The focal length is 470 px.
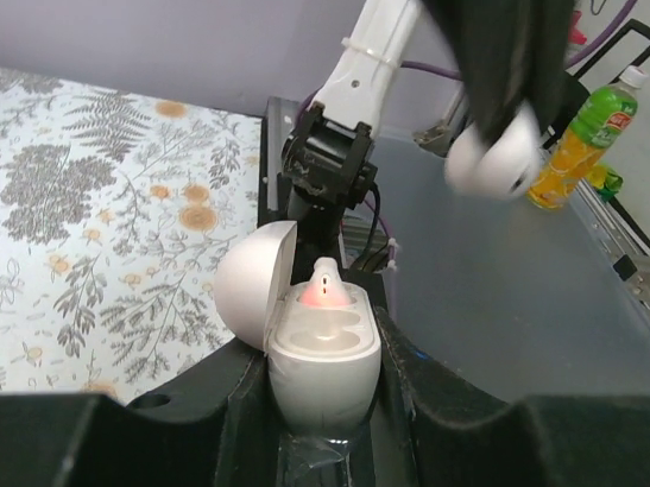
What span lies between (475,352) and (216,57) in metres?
0.524

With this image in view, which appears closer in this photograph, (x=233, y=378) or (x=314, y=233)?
(x=233, y=378)

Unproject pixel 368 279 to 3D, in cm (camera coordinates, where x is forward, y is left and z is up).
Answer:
(50.9, -4.8, -4.0)

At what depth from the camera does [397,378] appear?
0.285 feet

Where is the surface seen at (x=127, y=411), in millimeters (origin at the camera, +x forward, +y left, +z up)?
(40, 17, -15)

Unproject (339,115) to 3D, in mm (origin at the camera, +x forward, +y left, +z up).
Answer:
(419, -13, 113)

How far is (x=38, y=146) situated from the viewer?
0.519 meters

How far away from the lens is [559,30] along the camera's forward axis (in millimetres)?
95

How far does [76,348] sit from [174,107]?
388mm

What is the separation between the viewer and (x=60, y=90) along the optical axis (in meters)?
0.604

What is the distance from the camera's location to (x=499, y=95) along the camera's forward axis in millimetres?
101

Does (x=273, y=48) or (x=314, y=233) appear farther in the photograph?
(x=273, y=48)

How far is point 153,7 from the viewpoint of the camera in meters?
0.614

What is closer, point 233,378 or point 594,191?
point 233,378

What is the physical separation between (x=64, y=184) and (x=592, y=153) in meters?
0.670

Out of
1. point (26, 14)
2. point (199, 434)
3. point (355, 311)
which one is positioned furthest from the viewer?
point (26, 14)

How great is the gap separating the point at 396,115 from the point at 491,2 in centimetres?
69.2

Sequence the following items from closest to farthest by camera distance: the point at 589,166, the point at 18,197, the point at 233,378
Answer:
1. the point at 233,378
2. the point at 18,197
3. the point at 589,166

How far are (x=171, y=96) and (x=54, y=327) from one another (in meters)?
0.432

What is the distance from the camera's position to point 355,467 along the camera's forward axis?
358mm

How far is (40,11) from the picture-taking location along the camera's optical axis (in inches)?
23.76

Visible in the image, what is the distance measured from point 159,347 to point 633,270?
62.4 centimetres

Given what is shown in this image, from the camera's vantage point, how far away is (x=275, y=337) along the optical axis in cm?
9.8
